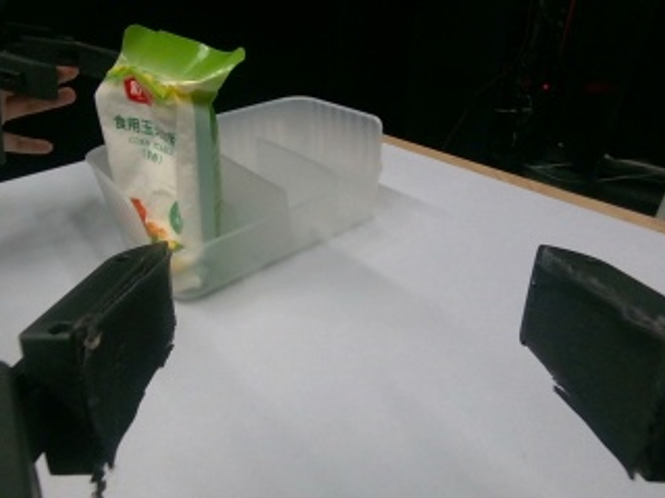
Q: Need depth of the spot at pixel x=104, y=333 from the camera.
A: 66 mm
Q: I want to know how far the spot at pixel x=213, y=384 is from the camera.
A: 278 mm
Q: If you measured straight from the spot at pixel x=506, y=303 to the spot at pixel x=194, y=227 with a ruler, what would you get?
A: 235 mm
Q: What's the length of the vector from the spot at pixel x=566, y=295 to the spot at pixel x=373, y=447?
A: 191 mm
Q: The spot at pixel x=104, y=333 is how far from the spot at pixel x=213, y=384?
A: 228 mm
Q: Which of the two, the spot at pixel x=373, y=447 or the spot at pixel x=566, y=295, is further from the camera?
A: The spot at pixel x=373, y=447
Q: I'd like the distance from the camera to the spot at pixel x=194, y=227.
A: 324 mm
